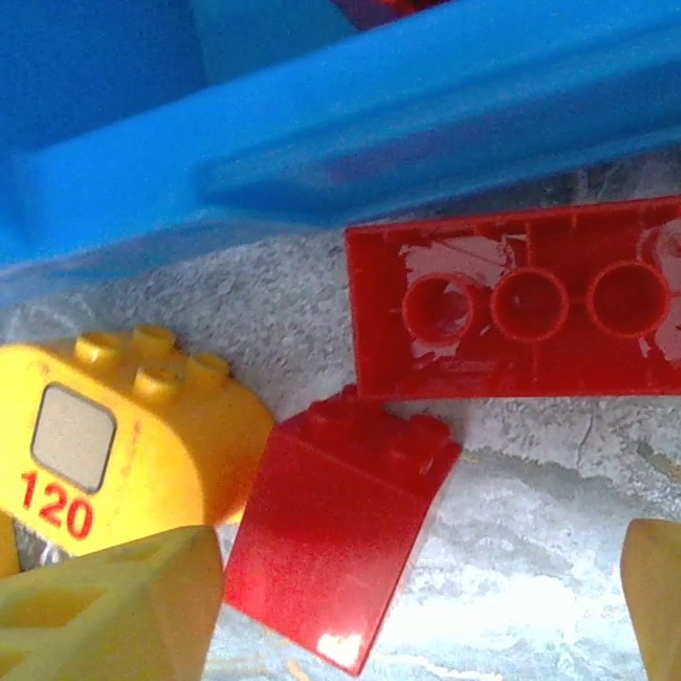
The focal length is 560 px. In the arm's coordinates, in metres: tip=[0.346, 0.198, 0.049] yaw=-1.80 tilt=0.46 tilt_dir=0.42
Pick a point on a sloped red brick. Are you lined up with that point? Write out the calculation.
Sloped red brick: at (332, 527)
Spot straight below the gripper: (426, 546)
Offset right in the picture ≈ -0.017 m
Offset up in the picture ≈ 0.002 m
Picture right, in the arm's axes = (cos(yaw), sin(yaw)) = (cos(-1.80), sin(-1.80)) = (-0.227, -0.974)
Picture up, in the arm's axes = (-sin(yaw), cos(yaw)) = (0.974, -0.227)
Move = offset right * picture right + offset up * picture up = -0.017 * (-0.227, -0.974) + 0.002 * (0.974, -0.227) = (0.006, 0.016) m
Target = tip + move = (0.346, 0.198) + (0.006, 0.016) = (0.352, 0.214) m
Length of the move = sqrt(0.006^2 + 0.016^2) = 0.017 m
Lined up (within 0.02 m)? 0.017 < 0.02, so yes
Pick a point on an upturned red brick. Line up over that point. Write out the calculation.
Upturned red brick: at (544, 314)
Spot straight below the gripper: (426, 546)
Offset right in the picture ≈ 0.019 m
Offset up in the picture ≈ 0.039 m
Picture right, in the arm's axes = (cos(yaw), sin(yaw)) = (cos(-1.80), sin(-1.80)) = (-0.227, -0.974)
Picture up, in the arm's axes = (-sin(yaw), cos(yaw)) = (0.974, -0.227)
Move = offset right * picture right + offset up * picture up = 0.019 * (-0.227, -0.974) + 0.039 * (0.974, -0.227) = (0.034, -0.027) m
Target = tip + move = (0.346, 0.198) + (0.034, -0.027) = (0.380, 0.171) m
Length of the move = sqrt(0.034^2 + (-0.027)^2) = 0.043 m
Lined up before the move (within 0.02 m)? 0.043 >= 0.02, so no
